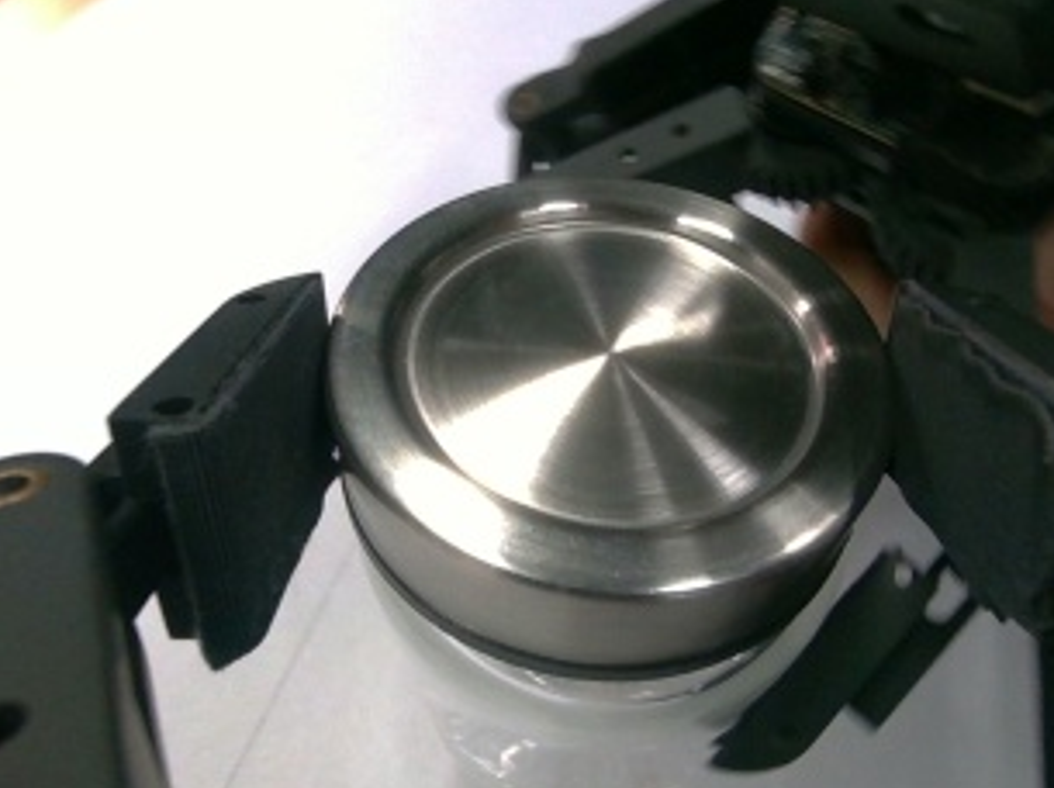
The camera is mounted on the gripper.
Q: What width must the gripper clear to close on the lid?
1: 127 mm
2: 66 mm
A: 2
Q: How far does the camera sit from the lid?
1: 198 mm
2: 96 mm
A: 2
